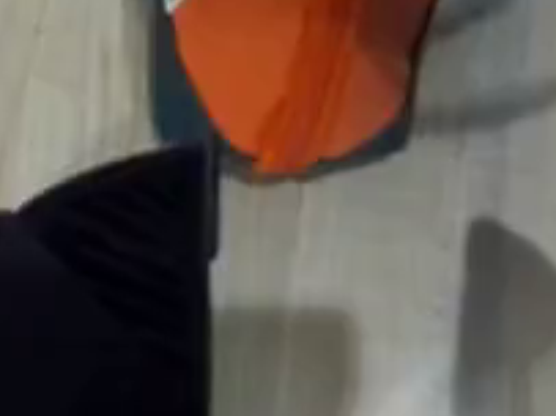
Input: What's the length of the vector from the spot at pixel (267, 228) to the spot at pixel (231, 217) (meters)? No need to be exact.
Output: 0.01
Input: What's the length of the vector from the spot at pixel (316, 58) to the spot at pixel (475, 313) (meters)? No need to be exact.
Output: 0.12
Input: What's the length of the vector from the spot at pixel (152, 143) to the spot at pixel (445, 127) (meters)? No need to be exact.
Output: 0.10
